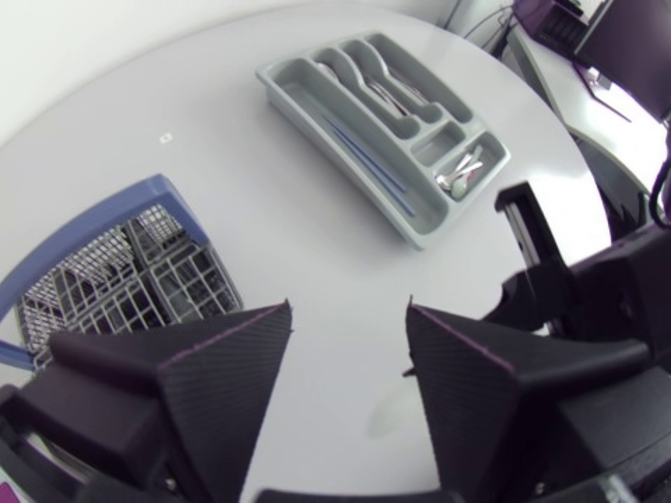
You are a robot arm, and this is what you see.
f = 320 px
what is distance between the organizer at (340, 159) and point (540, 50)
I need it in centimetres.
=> 103.5 cm
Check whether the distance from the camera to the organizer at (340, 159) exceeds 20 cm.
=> yes
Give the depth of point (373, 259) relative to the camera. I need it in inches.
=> 15.7 in
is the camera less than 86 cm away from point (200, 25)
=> yes
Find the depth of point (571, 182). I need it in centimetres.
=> 54.3 cm
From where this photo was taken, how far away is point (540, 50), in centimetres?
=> 79.9 cm
